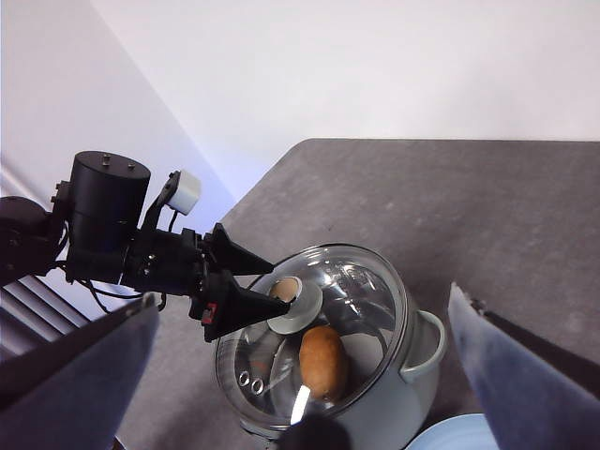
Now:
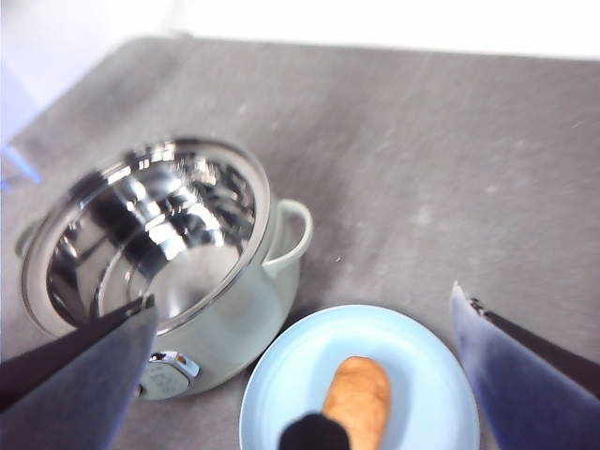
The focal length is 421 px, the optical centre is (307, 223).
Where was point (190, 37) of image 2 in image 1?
[349, 137]
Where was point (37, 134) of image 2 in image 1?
[230, 226]
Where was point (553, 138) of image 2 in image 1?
out of view
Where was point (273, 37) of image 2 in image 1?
[420, 135]
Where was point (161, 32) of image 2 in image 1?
[324, 135]
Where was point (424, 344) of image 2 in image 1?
out of view
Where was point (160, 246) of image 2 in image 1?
hidden
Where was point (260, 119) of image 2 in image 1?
[406, 215]
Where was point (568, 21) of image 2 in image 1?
out of view
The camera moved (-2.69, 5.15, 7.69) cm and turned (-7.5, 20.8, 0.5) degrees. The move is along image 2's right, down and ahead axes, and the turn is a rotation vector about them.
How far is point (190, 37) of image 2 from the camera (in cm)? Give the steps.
Match in image 1: (349, 137)
Lens distortion: small
With the camera's turn undone = (349, 137) rotated by (7.5, -20.8, -0.5) degrees = (191, 74)
Parallax in y = 74 - 37 = 37 px
Pixels from centre = 74 - 223 = -149 px
Depth = (focal length * move down - pixels from centre * move ahead) / parallax = (421 * 5.15 - (-149) * 7.69) / 37 = (2168.15 - (-1145.81)) / 37 = 3313.96 / 37 = 89.6 cm
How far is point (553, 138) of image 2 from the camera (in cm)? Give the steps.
Match in image 1: out of view, so can't triangulate
Depth ~ 53.0 cm
